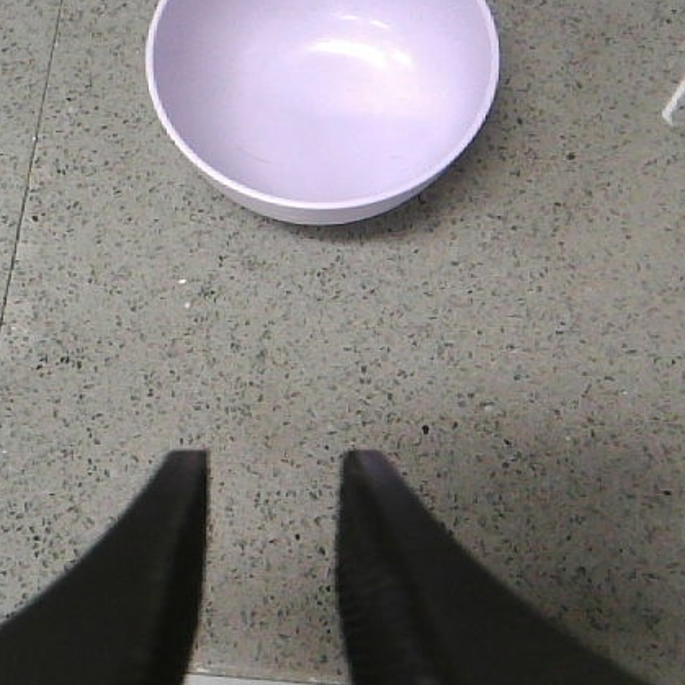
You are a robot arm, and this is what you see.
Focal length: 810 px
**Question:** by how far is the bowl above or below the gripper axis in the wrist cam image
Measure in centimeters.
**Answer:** It's 3.9cm up.

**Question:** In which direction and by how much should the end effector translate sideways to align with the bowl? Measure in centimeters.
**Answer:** Maybe 2.3cm to the right.

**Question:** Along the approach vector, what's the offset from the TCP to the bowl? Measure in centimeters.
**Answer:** 27.2cm.

